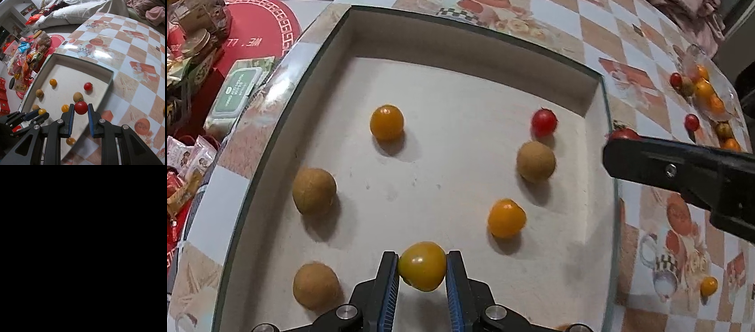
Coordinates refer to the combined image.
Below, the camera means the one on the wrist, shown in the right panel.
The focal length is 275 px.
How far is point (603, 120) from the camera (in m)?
0.168
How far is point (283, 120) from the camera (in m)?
0.141
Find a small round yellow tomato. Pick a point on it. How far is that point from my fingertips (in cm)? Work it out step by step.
Where the fingertips would meet: at (421, 260), depth ≈ 13.1 cm
Small round yellow tomato: at (421, 266), depth ≈ 10.9 cm
Ahead = object depth − fingertip depth = 10.9 − 13.1 = -2.2 cm
Right of the fingertips ≈ 0.0 cm
Down from the fingertips ≈ -0.3 cm
Distance = √(ahead² + right² + down²) = √((-2.2)² + 0.0² + (-0.3)²) = 2.2 cm
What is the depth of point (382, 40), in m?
0.198
